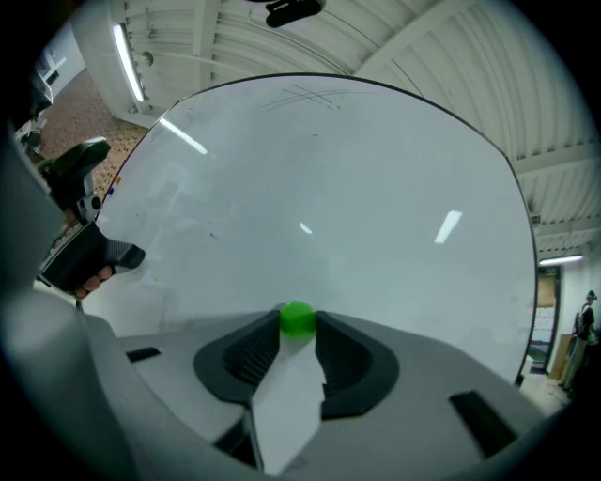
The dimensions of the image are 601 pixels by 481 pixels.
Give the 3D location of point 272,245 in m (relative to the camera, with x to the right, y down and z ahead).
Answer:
(-0.025, 0.006, 0.127)

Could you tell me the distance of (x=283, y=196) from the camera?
0.140 meters

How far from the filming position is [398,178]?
0.136m

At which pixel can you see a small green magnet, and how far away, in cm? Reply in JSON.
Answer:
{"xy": [299, 318], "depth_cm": 10.4}

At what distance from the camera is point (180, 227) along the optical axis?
142mm

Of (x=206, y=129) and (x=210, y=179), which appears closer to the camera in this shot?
(x=210, y=179)

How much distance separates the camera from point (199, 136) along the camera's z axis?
7.73 inches

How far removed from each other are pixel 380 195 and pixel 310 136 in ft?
0.388

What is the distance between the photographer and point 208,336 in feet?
0.368

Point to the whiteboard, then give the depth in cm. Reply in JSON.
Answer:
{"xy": [357, 207], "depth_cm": 13.1}

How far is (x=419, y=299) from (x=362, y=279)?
6.1cm

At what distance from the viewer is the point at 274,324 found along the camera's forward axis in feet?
0.312

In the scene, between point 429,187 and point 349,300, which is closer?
point 349,300

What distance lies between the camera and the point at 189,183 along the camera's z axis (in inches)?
6.36

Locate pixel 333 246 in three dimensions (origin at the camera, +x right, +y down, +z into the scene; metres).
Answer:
(0.029, 0.006, 0.122)

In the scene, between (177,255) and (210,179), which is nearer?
(177,255)

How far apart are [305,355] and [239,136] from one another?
281 mm

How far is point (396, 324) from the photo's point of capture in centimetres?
9.9

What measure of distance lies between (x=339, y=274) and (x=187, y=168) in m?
0.257
